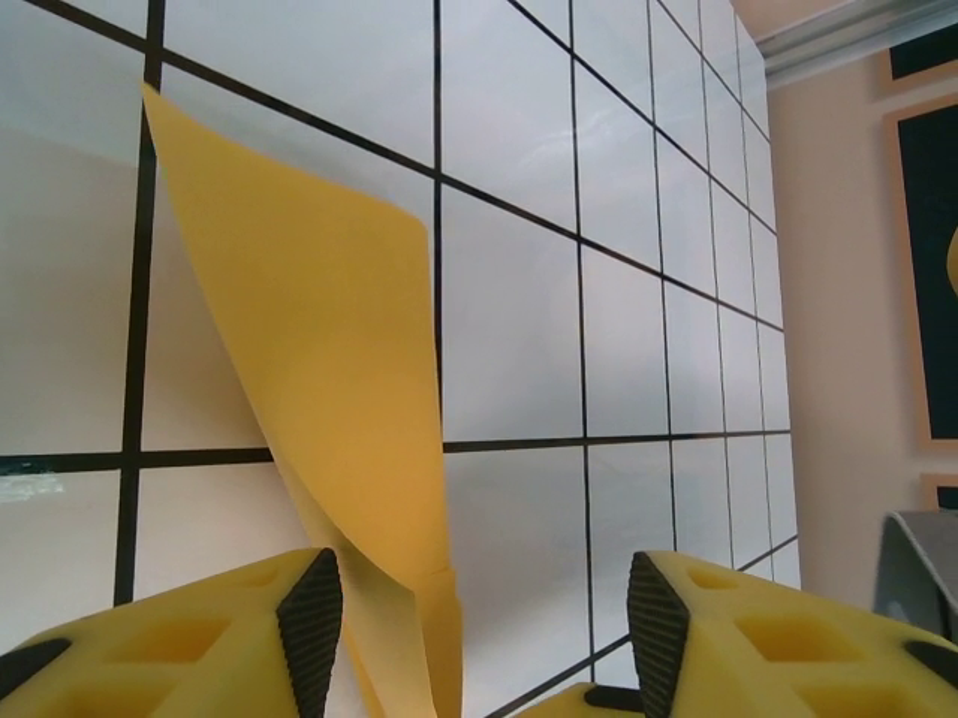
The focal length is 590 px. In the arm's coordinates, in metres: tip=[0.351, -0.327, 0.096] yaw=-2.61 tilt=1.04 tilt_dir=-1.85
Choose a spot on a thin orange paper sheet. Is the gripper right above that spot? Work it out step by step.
Thin orange paper sheet: at (310, 268)
Spot straight below the gripper: (217, 535)
Error right in the image ≈ 0.018 m
Error up in the image ≈ 0.073 m
Image right, in the arm's axes = (cos(yaw), sin(yaw)) = (cos(-2.61), sin(-2.61)) = (-0.862, -0.507)
Image up, in the arm's axes = (-sin(yaw), cos(yaw)) = (0.507, -0.862)
Move = error right * image right + error up * image up = 0.018 * (-0.862, -0.507) + 0.073 * (0.507, -0.862) = (0.021, -0.072) m
Goal = tip + move = (0.351, -0.327) + (0.021, -0.072) = (0.372, -0.399) m
Length of the move = sqrt(0.021^2 + (-0.072)^2) = 0.075 m
Lined up (within 0.02 m)? 0.075 >= 0.02, so no
